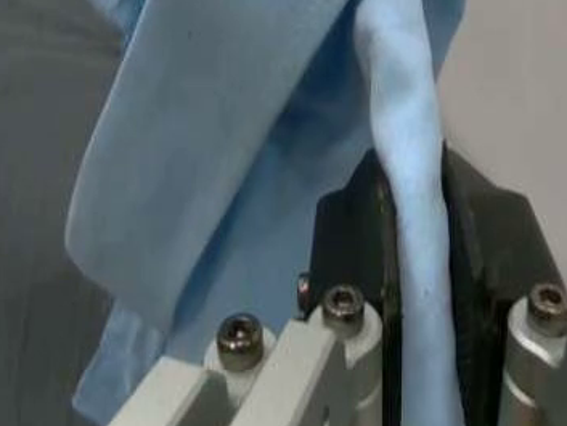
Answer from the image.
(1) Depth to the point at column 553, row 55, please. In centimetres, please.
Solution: Maybe 63.0 centimetres.
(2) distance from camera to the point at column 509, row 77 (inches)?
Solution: Estimated at 26.6 inches.
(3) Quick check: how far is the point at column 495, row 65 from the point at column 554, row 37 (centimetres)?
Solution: Looks like 8.6 centimetres.
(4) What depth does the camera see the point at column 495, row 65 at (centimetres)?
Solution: Its depth is about 69.0 centimetres.
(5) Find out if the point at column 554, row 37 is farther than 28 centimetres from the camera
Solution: Yes
